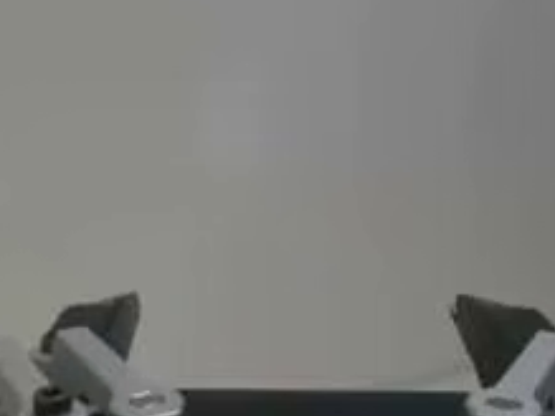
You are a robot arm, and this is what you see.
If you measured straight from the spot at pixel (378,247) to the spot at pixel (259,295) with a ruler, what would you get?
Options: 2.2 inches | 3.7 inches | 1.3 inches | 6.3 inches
3.7 inches
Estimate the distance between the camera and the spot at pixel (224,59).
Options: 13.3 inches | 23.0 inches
23.0 inches
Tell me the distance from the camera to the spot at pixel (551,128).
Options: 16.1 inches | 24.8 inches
24.8 inches
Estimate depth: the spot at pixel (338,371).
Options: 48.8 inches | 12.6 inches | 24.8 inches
24.8 inches
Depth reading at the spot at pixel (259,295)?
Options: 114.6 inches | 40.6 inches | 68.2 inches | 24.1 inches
24.1 inches
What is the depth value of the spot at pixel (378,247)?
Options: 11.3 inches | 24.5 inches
24.5 inches
